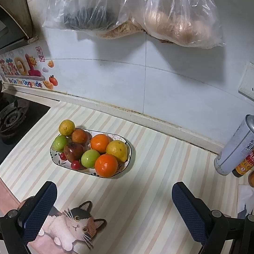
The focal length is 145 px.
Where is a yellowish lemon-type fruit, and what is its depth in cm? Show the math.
Position in the image: (117, 150)
Edge pixels: (108, 144), (128, 156)
Apparent size = sqrt((128 - 108)**2 + (156 - 144)**2) = 23 px
Physical size ~ 6.9 cm
Depth = focal length * physical size / apparent size = 145 * 6.9 / 23 = 43.5 cm
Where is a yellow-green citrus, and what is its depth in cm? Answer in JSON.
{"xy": [67, 127], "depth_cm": 46.8}
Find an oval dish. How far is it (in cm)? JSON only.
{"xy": [126, 162], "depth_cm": 42.4}
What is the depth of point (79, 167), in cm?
41.0
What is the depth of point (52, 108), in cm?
65.6
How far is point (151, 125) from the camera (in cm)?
51.3
